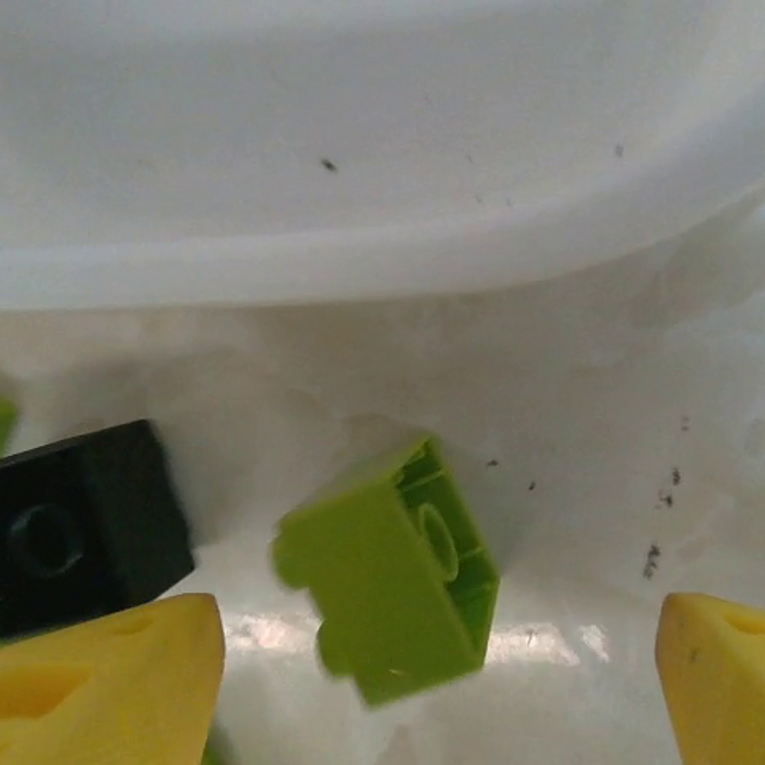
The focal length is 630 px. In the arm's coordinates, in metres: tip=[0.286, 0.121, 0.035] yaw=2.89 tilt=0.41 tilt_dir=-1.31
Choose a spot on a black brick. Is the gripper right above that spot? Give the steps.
Black brick: at (67, 526)
Where the gripper would land: (441, 626)
Gap right in the image: about -0.067 m
Gap up in the image: about 0.010 m
Image right, in the arm's axes = (cos(yaw), sin(yaw)) = (cos(2.89), sin(2.89)) = (-0.969, 0.249)
Image up, in the arm's axes = (-sin(yaw), cos(yaw)) = (-0.249, -0.969)
Move = gap right * image right + gap up * image up = -0.067 * (-0.969, 0.249) + 0.010 * (-0.249, -0.969) = (0.062, -0.026) m
New position = tip + move = (0.286, 0.121) + (0.062, -0.026) = (0.348, 0.095) m
Distance to move = sqrt(0.062^2 + (-0.026)^2) = 0.067 m
Lined up (within 0.02 m)? 0.067 >= 0.02, so no
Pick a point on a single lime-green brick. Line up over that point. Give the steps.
Single lime-green brick: at (397, 571)
Where the gripper would land: (441, 626)
Gap right in the image: about -0.005 m
Gap up in the image: about 0.010 m
Image right, in the arm's axes = (cos(yaw), sin(yaw)) = (cos(2.89), sin(2.89)) = (-0.969, 0.249)
Image up, in the arm's axes = (-sin(yaw), cos(yaw)) = (-0.249, -0.969)
Move = gap right * image right + gap up * image up = -0.005 * (-0.969, 0.249) + 0.010 * (-0.249, -0.969) = (0.002, -0.011) m
New position = tip + move = (0.286, 0.121) + (0.002, -0.011) = (0.288, 0.110) m
Distance to move = sqrt(0.002^2 + (-0.011)^2) = 0.011 m
Already lined up (within 0.02 m)? 0.011 < 0.02, so yes
